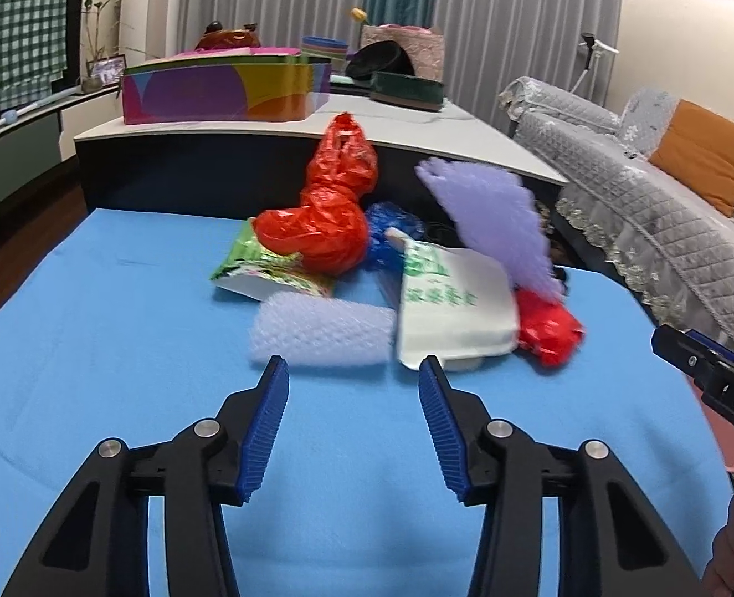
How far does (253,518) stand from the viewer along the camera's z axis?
134 millimetres

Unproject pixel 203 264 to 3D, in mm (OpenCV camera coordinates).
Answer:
(-145, -28, 276)

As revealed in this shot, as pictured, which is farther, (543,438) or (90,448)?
(543,438)

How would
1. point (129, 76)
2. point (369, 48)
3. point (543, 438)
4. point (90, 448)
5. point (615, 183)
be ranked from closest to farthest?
1. point (90, 448)
2. point (543, 438)
3. point (129, 76)
4. point (369, 48)
5. point (615, 183)

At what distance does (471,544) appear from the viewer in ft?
0.446

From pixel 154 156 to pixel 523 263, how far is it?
1.224 ft

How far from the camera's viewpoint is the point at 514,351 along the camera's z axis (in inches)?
9.78

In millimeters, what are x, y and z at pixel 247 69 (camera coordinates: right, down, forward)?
(-121, -231, 274)

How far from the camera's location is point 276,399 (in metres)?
0.102

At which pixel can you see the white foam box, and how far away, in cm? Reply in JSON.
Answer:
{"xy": [452, 304], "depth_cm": 21.8}

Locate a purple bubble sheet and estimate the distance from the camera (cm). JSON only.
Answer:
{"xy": [494, 215], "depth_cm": 21.0}

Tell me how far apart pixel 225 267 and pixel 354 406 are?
6.12 inches

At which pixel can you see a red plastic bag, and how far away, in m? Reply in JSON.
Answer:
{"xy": [328, 209], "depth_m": 0.250}

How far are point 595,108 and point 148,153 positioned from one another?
6.575ft

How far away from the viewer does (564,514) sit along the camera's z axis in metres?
0.061

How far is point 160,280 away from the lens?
0.826 feet

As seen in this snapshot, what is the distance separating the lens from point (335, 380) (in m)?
0.210

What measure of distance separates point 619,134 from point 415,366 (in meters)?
2.020

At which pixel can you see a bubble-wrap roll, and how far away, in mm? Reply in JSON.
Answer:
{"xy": [319, 331], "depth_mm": 204}

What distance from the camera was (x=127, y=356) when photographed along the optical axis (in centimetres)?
18.9

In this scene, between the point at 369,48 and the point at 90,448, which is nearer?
the point at 90,448
